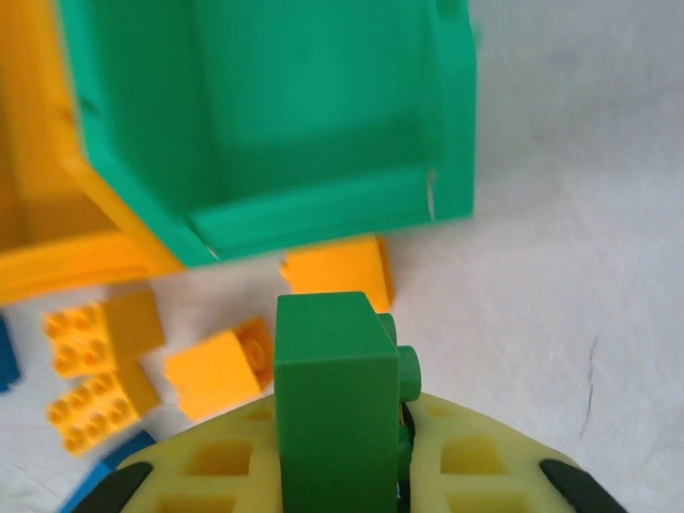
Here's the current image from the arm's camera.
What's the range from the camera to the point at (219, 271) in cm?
21.4
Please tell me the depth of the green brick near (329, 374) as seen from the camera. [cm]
5.7
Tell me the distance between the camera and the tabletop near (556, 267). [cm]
18.1
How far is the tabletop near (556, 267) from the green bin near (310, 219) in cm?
10.8
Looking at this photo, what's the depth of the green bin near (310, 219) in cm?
16.4
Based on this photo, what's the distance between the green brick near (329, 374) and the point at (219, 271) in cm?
16.7
